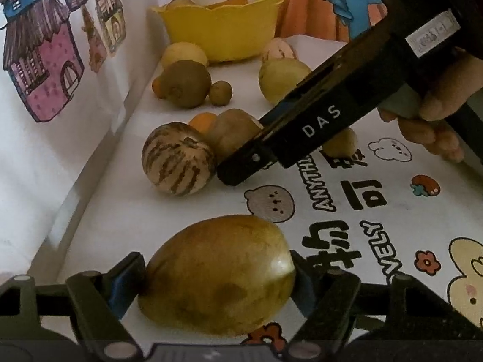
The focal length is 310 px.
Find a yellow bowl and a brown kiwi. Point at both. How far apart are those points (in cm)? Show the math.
Yellow bowl: pixel (229, 32), depth ~ 40.2 cm
Brown kiwi: pixel (184, 80), depth ~ 31.8 cm
Difference in the image plane ~ 11.4 cm
Depth difference = 40.2 - 31.8 = 8.4 cm
Total distance = sqrt(difference in the image plane**2 + depth difference**2) = sqrt(11.4**2 + 8.4**2) = 14.2 cm
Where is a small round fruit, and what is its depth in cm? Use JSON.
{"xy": [178, 51], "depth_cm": 39.1}
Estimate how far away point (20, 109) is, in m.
0.14
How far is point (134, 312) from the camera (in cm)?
14.7
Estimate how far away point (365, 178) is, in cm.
21.8
